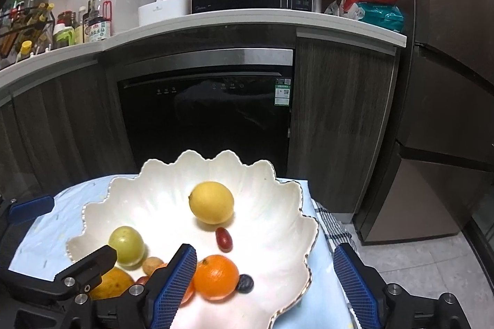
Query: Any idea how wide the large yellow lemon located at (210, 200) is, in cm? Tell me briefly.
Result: Around 5.6 cm across.
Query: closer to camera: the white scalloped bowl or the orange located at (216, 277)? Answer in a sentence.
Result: I'd say the orange.
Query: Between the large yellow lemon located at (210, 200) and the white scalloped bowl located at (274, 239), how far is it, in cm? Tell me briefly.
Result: Around 8.7 cm, point to point.
